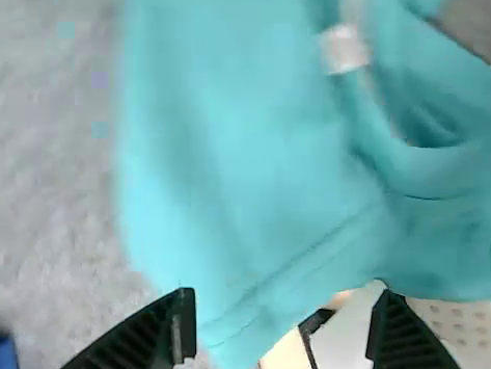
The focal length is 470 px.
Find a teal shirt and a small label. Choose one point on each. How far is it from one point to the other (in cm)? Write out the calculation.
Teal shirt: at (278, 187), depth: about 19.6 cm
Small label: at (345, 52), depth: about 17.3 cm
Offset in the image plane: about 5.2 cm
Depth offset = 19.6 - 17.3 = 2.3 cm
Total distance = sqrt(offset in the image plane^2 + depth offset^2) = sqrt(5.2^2 + 2.3^2) = 5.7 cm
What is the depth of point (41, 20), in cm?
16.5
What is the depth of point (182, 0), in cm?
16.3
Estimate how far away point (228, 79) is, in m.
0.18
